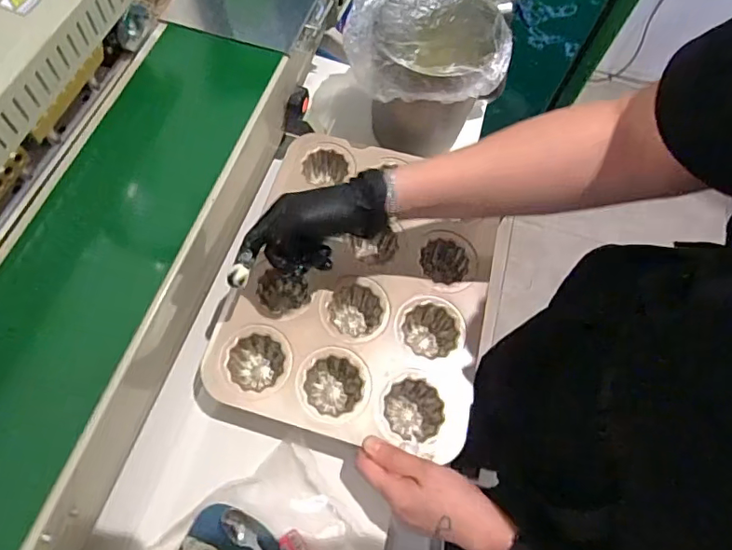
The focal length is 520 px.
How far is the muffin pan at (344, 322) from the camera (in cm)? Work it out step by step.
Edges: (408, 155), (321, 436)
Real size: about 31.6 cm
Apparent size = sqrt((408 - 321)^2 + (436 - 155)^2) = 294 px
Depth = focal length * real size / apparent size = 520 * 31.6 / 294 = 55.9 cm
